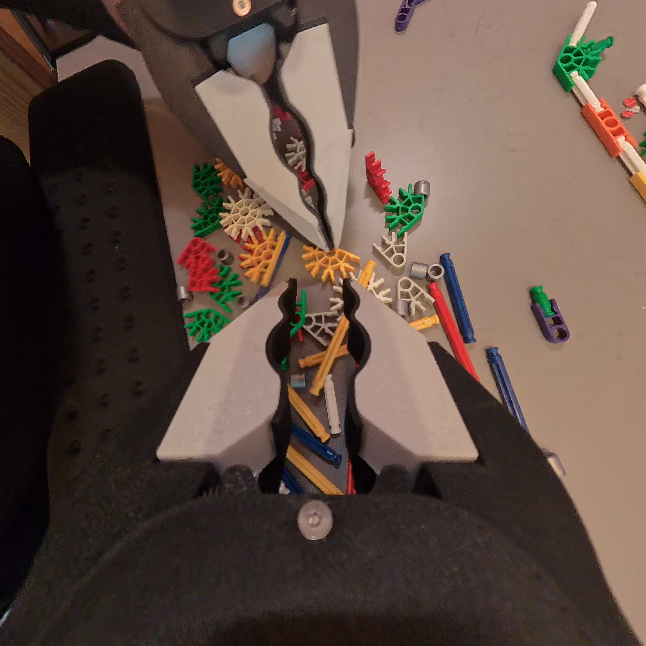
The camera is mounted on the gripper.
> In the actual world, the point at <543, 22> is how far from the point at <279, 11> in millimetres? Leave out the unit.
207
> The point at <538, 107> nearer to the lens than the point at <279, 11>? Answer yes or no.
no
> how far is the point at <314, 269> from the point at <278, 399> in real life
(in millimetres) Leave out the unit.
129
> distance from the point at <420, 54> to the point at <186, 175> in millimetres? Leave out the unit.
198
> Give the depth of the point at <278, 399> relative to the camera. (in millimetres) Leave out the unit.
75
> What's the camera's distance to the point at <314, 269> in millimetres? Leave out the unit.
193
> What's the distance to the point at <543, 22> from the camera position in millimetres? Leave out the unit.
202
